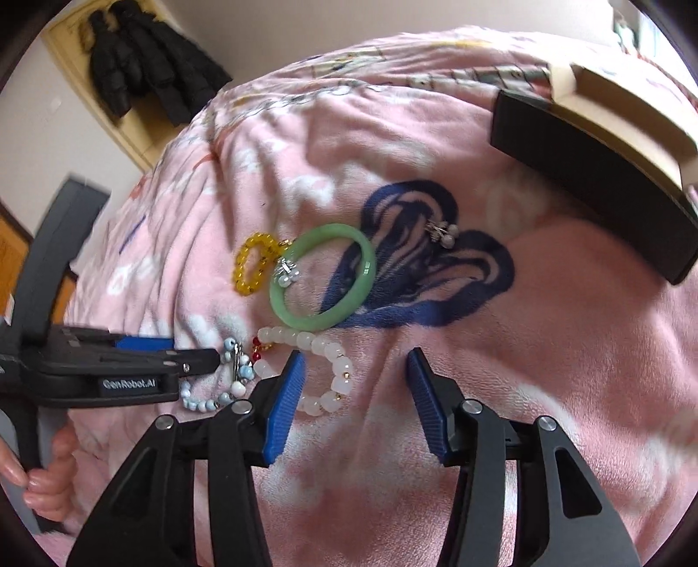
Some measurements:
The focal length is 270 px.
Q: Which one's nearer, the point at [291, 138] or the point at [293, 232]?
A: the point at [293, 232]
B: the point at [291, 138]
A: A
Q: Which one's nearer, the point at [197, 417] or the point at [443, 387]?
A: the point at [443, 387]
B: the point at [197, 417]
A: A
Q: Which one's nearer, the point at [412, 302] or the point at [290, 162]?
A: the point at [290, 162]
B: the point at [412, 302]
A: B
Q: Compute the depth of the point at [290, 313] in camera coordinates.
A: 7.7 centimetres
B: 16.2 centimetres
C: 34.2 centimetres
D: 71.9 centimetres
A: B
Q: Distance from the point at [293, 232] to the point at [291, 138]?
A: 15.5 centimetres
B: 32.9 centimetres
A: A
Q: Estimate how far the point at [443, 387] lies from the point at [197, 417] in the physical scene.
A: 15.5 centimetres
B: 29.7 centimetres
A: A
